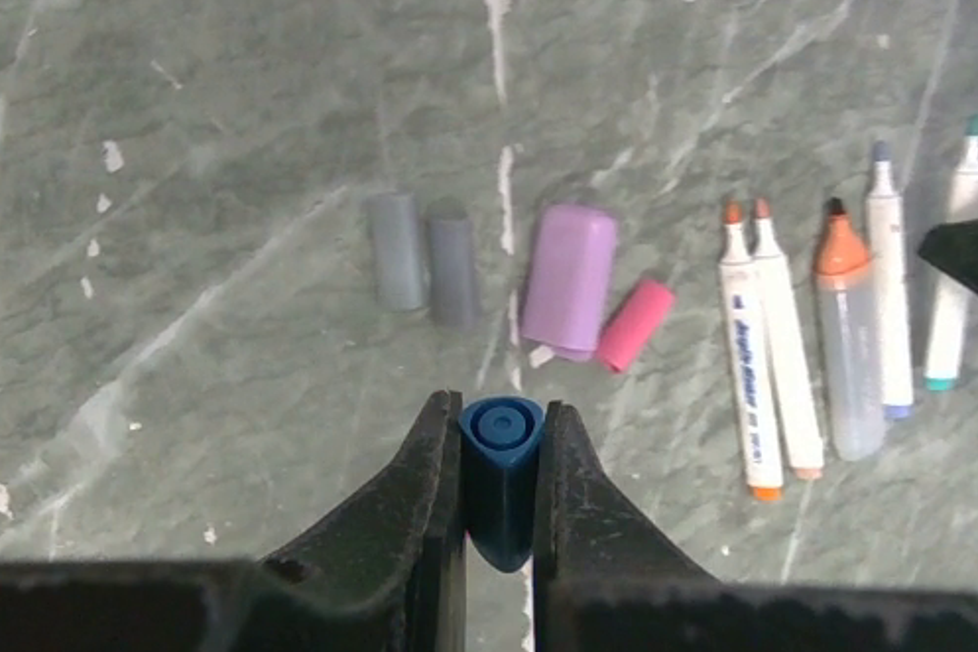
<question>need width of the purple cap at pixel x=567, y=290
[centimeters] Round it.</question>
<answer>Something like 2 centimeters.</answer>
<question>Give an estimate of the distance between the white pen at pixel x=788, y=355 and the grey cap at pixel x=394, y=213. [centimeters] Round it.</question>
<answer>Roughly 16 centimeters.</answer>
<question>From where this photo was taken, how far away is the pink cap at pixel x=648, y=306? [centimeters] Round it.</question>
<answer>27 centimeters or so.</answer>
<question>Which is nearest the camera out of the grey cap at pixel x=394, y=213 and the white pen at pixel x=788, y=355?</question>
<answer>That's the grey cap.</answer>
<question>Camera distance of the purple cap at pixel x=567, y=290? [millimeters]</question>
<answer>About 242 millimeters.</answer>
